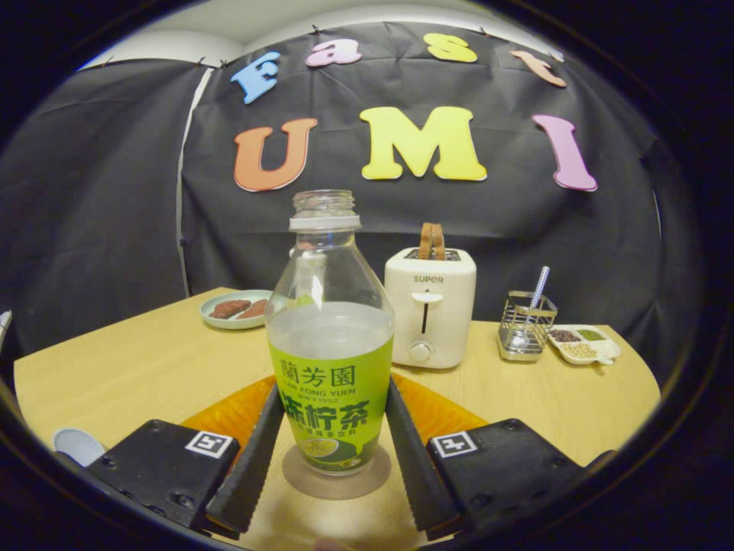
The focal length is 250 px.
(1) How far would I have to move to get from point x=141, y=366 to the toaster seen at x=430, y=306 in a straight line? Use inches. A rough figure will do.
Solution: Around 19 in.
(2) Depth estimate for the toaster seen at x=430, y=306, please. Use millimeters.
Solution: Around 311 mm.
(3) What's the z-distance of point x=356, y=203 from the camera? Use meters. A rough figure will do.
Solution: Around 0.60 m.
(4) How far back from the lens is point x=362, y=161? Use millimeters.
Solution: Around 579 mm.
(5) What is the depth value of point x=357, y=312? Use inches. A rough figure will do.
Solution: Around 4 in.
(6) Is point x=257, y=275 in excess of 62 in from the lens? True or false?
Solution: False.
